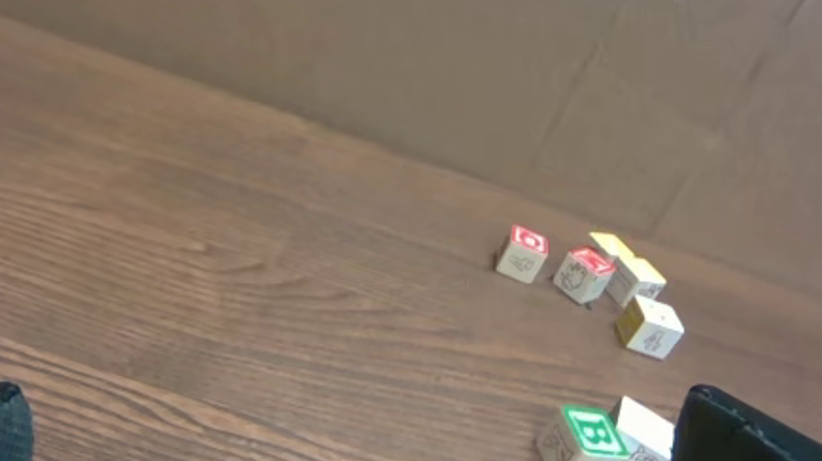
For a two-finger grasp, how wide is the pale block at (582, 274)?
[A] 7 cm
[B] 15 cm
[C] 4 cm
[C] 4 cm

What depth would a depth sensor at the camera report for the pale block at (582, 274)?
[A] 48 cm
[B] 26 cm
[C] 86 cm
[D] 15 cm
[A] 48 cm

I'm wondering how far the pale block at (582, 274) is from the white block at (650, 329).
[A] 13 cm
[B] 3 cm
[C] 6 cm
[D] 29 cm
[C] 6 cm

